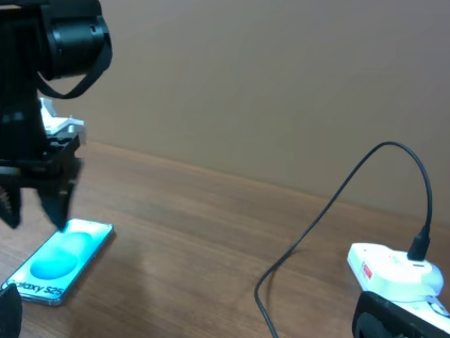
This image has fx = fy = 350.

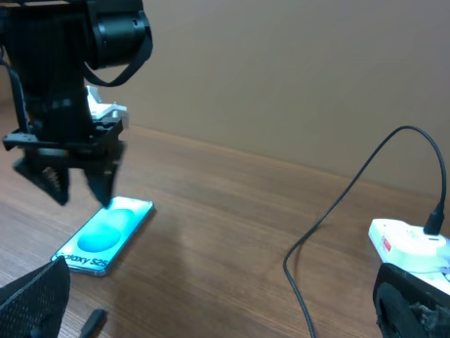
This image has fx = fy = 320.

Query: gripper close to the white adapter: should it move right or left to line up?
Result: right
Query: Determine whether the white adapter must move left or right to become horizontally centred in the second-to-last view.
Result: left
